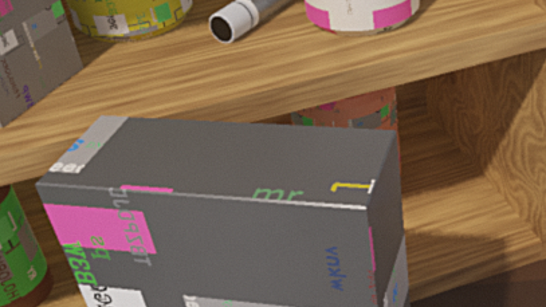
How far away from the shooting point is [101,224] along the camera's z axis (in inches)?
14.10

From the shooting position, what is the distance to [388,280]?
13.79 inches

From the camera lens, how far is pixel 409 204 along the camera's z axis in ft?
1.956

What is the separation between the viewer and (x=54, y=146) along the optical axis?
1.341 feet

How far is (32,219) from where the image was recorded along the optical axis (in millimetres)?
662

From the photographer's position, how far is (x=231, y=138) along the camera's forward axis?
0.363 metres

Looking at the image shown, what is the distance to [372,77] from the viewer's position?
0.433 m
